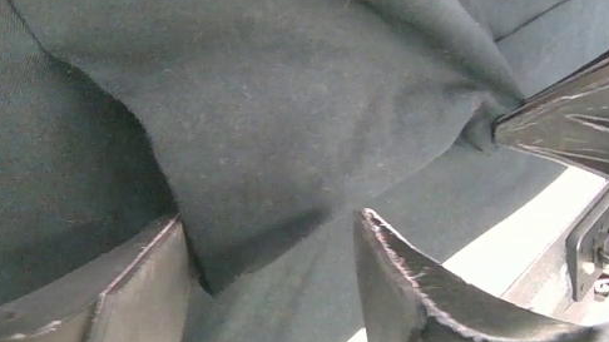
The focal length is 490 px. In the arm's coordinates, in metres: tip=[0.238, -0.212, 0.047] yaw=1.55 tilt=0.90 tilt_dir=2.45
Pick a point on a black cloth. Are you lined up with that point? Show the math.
Black cloth: at (206, 20)
Spot straight below the gripper: (241, 202)
Gap right in the image ≈ -0.006 m
Gap up in the image ≈ 0.059 m
Image right, in the arm's axes = (cos(yaw), sin(yaw)) = (cos(1.55), sin(1.55)) = (0.021, 1.000)
Image up, in the arm's axes = (-sin(yaw), cos(yaw)) = (-1.000, 0.021)
Move = gap right × image right + gap up × image up = -0.006 × (0.021, 1.000) + 0.059 × (-1.000, 0.021) = (-0.059, -0.005) m
Target = tip + move = (0.238, -0.212) + (-0.059, -0.005) = (0.179, -0.217) m
Distance to move = √((-0.059)² + (-0.005)²) = 0.059 m
Lined up (within 0.02 m)? 0.059 ≥ 0.02, so no
